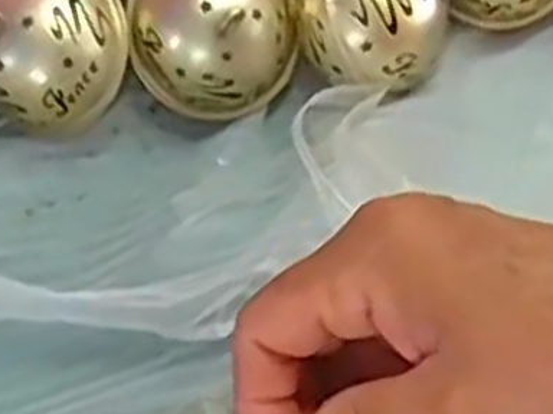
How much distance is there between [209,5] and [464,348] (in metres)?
0.17

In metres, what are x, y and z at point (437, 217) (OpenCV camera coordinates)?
(0.038, 0.003, 0.250)

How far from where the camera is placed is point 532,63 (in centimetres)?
40.0

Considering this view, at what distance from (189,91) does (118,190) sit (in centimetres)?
4.5

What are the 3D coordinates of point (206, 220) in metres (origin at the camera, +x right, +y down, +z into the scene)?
(-0.023, 0.005, 0.362)

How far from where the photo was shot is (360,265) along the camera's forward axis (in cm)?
25.0

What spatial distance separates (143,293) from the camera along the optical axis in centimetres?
33.8

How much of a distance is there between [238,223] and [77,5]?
91 mm

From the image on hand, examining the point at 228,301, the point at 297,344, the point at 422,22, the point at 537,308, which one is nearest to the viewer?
the point at 537,308

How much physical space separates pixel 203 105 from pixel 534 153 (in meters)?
0.12

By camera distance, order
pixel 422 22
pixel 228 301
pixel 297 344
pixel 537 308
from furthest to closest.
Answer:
pixel 422 22, pixel 228 301, pixel 297 344, pixel 537 308

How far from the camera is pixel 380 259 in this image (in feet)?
0.81

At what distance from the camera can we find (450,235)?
246 mm

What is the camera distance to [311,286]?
25.7cm

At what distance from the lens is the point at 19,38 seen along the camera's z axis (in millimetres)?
369

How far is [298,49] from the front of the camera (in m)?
0.39

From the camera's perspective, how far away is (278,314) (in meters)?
0.26

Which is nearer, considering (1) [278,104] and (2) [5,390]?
(2) [5,390]

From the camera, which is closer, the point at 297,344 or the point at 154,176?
the point at 297,344

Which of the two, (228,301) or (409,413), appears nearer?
(409,413)

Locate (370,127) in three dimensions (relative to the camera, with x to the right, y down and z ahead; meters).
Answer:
(0.033, -0.028, 0.372)

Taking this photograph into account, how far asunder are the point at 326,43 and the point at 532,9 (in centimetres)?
8.2

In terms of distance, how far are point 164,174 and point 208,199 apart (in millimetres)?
29
